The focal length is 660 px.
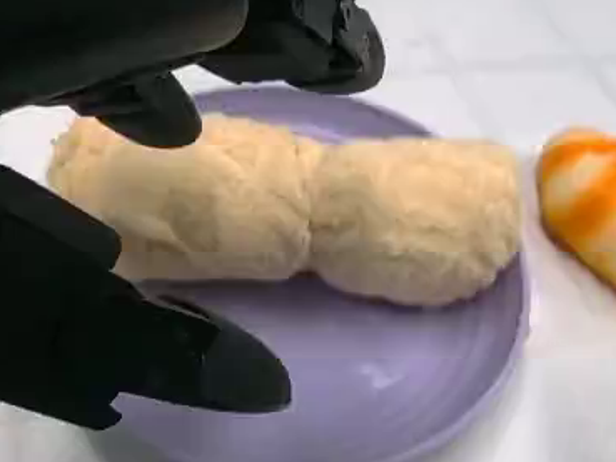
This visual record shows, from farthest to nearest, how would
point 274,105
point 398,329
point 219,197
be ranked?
1. point 274,105
2. point 398,329
3. point 219,197

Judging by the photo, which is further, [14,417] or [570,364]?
[570,364]

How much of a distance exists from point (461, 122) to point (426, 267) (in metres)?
0.147

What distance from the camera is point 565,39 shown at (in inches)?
16.94

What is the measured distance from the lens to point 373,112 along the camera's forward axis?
32.1 cm

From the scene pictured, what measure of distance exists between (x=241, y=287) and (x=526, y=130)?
0.621 ft

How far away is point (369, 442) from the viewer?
23.3cm

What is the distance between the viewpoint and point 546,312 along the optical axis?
0.286 m

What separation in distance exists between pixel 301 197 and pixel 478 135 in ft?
0.510

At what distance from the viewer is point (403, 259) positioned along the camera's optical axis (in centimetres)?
24.3

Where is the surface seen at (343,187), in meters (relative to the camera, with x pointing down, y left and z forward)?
(-0.016, -0.012, 0.242)

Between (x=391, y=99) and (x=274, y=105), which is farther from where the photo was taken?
(x=391, y=99)

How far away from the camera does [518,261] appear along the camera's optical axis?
269mm

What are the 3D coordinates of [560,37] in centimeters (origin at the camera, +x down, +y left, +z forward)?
(-12.6, -16.2, 43.1)

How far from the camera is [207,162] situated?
0.766 ft

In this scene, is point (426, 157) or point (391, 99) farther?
point (391, 99)

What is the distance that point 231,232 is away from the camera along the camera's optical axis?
23.5 cm

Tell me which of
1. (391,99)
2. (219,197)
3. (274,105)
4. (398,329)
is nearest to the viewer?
(219,197)

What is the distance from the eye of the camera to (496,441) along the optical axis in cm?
24.5

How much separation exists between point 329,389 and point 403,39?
0.254m

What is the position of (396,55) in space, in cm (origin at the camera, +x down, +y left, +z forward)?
(-10.8, -5.4, 40.4)

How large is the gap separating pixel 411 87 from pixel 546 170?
100 mm

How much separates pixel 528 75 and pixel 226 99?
0.620ft
